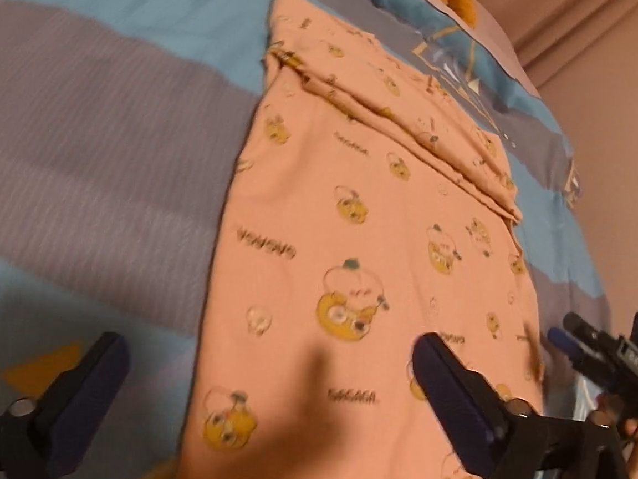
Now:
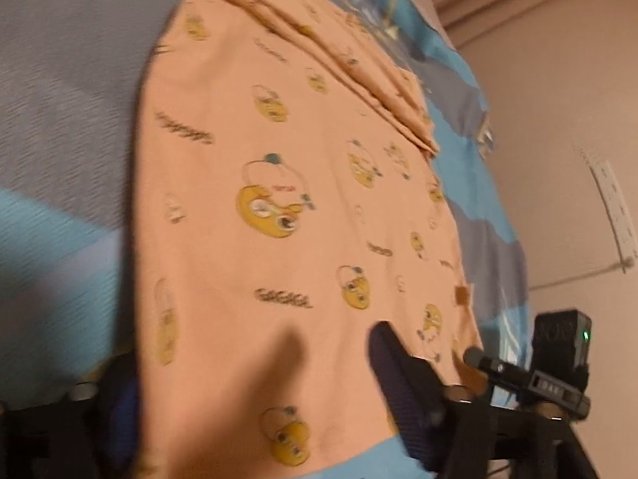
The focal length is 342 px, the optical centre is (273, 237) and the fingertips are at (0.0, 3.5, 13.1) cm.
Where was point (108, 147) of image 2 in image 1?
[198, 267]
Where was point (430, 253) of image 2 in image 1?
[506, 330]
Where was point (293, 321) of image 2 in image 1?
[358, 415]
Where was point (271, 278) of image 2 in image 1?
[342, 379]
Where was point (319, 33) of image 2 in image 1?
[398, 113]
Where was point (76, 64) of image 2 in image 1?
[165, 182]
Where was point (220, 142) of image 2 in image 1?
[301, 254]
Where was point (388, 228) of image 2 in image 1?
[463, 314]
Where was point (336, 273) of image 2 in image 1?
[405, 368]
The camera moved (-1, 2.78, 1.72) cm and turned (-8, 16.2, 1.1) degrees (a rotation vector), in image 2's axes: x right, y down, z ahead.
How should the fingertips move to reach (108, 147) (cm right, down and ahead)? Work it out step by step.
Match in image 1: (198, 267)
Lens distortion: too large to triangulate
Depth by eye ≈ 11.3 cm
Right of the camera ≈ -6.1 cm
Down from the camera ≈ -3.3 cm
From the fingertips = (right, down, depth) - fingertips = (-6.1, -3.3, 11.3) - (0.0, 3.5, 13.1) = (-6.1, -6.8, -1.8) cm
Is that point where the fingertips would close? no
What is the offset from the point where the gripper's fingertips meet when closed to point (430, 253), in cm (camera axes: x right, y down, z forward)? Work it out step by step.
Match in image 1: (506, 330)
Lens distortion: too large to triangulate
Depth by eye ≈ 28.8 cm
Right of the camera ≈ 14.3 cm
Down from the camera ≈ 1.4 cm
From the fingertips = (right, down, depth) - fingertips = (14.3, 1.4, 28.8) - (0.0, 3.5, 13.1) = (14.3, -2.1, 15.7) cm
Is that point where the fingertips would close? no
